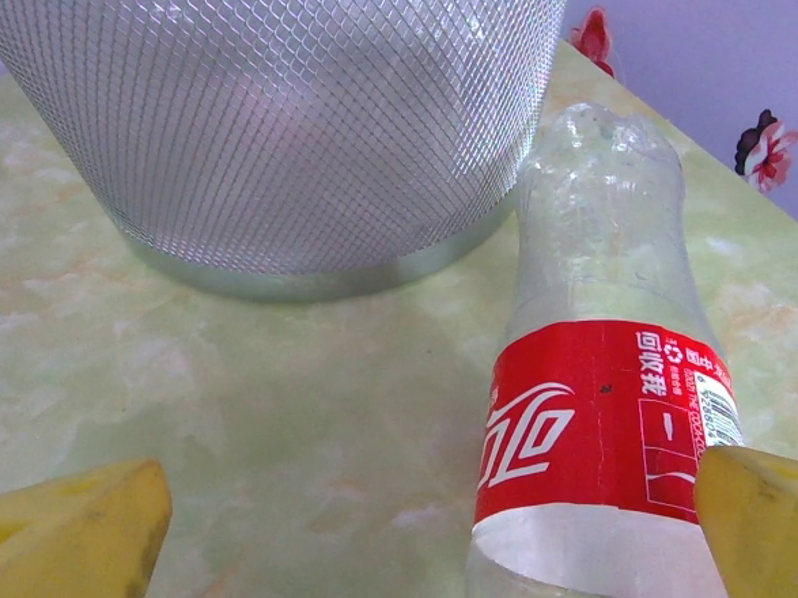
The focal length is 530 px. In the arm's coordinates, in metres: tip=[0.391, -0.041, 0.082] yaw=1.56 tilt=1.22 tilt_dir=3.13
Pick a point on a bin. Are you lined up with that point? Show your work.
Bin: at (282, 109)
Going straight down, the gripper lands at: (435, 590)
Offset right in the image ≈ -0.038 m
Offset up in the image ≈ 0.096 m
Image right, in the arm's axes = (cos(yaw), sin(yaw)) = (cos(1.56), sin(1.56)) = (0.011, 1.000)
Image up, in the arm's axes = (-sin(yaw), cos(yaw)) = (-1.000, 0.011)
Move = offset right × image right + offset up × image up = -0.038 × (0.011, 1.000) + 0.096 × (-1.000, 0.011) = (-0.096, -0.037) m
Goal = tip + move = (0.391, -0.041) + (-0.096, -0.037) = (0.295, -0.078) m
Length of the move = √((-0.096)² + (-0.037)²) = 0.103 m
Lined up (within 0.02 m)? 0.103 ≥ 0.02, so no
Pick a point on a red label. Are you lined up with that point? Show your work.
Red label: at (601, 421)
Going straight down, the gripper lands at: (435, 590)
Offset right in the image ≈ 0.036 m
Offset up in the image ≈ 0.015 m
Image right, in the arm's axes = (cos(yaw), sin(yaw)) = (cos(1.56), sin(1.56)) = (0.011, 1.000)
Image up, in the arm's axes = (-sin(yaw), cos(yaw)) = (-1.000, 0.011)
Move = offset right × image right + offset up × image up = 0.036 × (0.011, 1.000) + 0.015 × (-1.000, 0.011) = (-0.015, 0.036) m
Goal = tip + move = (0.391, -0.041) + (-0.015, 0.036) = (0.376, -0.005) m
Length of the move = √((-0.015)² + 0.036²) = 0.039 m
Lined up (within 0.02 m)? 0.039 ≥ 0.02, so no
